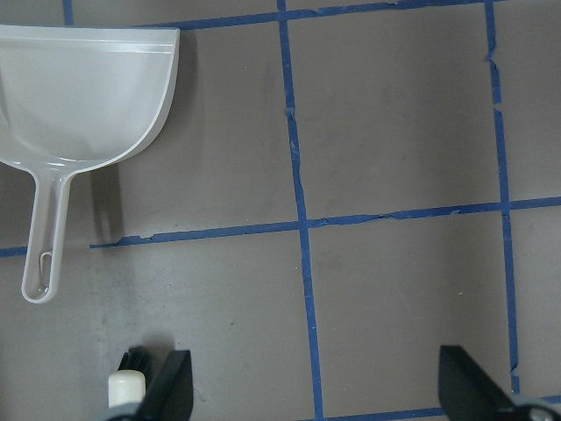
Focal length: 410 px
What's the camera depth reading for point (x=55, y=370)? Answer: Approximately 0.482 metres.
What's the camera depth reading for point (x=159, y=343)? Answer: Approximately 0.479 metres.
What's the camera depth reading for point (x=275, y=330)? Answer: Approximately 0.479 metres.
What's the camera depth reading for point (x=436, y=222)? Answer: Approximately 0.473 metres.
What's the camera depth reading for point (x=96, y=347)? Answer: Approximately 0.480 metres.
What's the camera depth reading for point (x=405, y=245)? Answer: Approximately 0.474 metres.
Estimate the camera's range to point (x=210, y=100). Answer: Approximately 0.464 metres.
